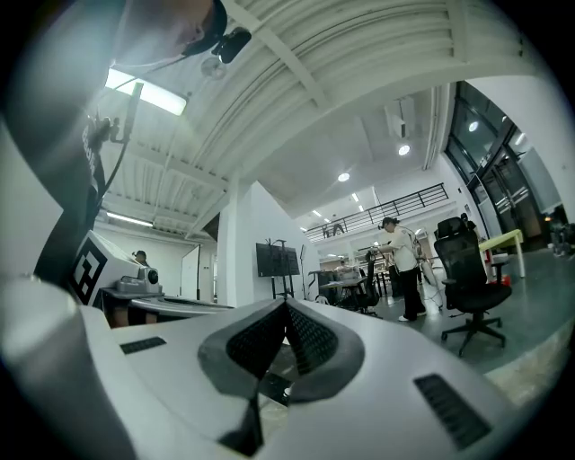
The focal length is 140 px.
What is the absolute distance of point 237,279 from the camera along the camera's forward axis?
1.370 metres

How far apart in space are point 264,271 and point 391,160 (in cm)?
723.9

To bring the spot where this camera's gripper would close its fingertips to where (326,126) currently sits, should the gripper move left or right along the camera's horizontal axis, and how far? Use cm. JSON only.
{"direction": "right", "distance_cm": 42.3}

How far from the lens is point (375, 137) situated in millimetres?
4129

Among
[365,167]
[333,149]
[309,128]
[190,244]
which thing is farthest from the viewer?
[365,167]

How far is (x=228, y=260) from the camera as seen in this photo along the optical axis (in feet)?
4.931

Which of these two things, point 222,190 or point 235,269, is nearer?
point 235,269

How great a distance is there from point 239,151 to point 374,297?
2881mm

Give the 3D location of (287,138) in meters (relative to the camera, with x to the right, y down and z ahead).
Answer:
(0.005, -1.038, 1.319)

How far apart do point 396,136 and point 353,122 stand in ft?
6.734

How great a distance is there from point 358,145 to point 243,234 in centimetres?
570.5

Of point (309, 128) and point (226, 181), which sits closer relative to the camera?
point (309, 128)

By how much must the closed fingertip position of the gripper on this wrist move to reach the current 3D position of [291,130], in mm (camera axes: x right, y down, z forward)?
(52, -1184, 1184)

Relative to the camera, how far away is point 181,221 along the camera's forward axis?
2700 millimetres

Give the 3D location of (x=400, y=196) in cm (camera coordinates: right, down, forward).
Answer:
(523.6, -168.6, 509.7)

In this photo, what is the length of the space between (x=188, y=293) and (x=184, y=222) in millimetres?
1928

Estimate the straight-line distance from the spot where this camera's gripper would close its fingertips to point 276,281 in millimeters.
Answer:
2811

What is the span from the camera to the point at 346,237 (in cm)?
593.3

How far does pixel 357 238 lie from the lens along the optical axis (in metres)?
5.676

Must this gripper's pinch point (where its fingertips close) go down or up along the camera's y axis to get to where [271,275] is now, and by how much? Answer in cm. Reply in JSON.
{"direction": "down", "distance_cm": 79.6}

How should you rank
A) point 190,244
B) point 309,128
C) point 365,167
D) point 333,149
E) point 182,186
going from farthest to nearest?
point 365,167 → point 333,149 → point 190,244 → point 182,186 → point 309,128

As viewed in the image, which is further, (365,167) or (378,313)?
(365,167)

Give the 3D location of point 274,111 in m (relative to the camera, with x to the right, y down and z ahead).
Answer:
(-0.143, -1.331, 1.193)

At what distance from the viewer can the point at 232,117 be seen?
3.819ft

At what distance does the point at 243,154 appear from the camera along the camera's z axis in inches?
65.73

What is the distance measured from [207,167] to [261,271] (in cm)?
200.6

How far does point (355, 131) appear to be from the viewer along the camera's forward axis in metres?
4.001
